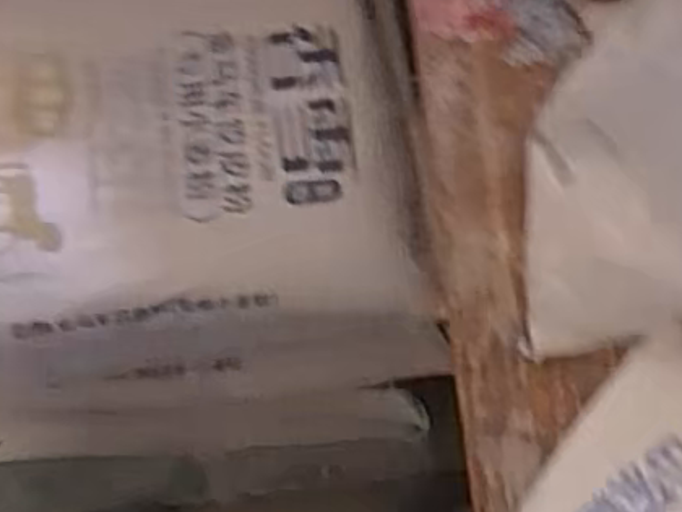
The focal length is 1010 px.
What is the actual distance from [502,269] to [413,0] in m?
0.268

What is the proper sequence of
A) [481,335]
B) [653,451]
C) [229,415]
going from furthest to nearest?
[229,415]
[481,335]
[653,451]

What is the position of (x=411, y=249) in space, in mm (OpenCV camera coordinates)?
(70, -6, 1015)

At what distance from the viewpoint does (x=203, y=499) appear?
147.6 cm

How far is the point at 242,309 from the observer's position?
1.014m

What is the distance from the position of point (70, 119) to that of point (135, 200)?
0.399 ft

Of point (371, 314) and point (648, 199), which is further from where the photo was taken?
point (371, 314)

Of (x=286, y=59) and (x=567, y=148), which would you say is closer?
(x=567, y=148)

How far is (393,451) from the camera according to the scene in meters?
1.436

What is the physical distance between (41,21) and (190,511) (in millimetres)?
734

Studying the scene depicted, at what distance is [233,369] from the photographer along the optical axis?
1.224 m

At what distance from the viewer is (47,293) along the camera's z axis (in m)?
1.003

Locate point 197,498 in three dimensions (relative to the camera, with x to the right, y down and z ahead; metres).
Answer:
(-0.212, 0.357, 1.476)

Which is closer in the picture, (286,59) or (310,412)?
(286,59)

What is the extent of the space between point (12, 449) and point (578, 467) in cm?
88.1

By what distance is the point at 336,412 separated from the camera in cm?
130.0

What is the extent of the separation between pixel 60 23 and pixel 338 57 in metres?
0.337

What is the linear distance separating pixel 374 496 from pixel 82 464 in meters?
0.437

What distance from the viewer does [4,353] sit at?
104.7cm

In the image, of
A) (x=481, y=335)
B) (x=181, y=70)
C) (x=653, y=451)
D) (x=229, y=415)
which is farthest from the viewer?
(x=229, y=415)

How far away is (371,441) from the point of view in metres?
1.443

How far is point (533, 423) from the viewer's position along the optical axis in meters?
0.828

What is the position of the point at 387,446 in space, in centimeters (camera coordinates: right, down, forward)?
(6.6, 27.1, 143.6)
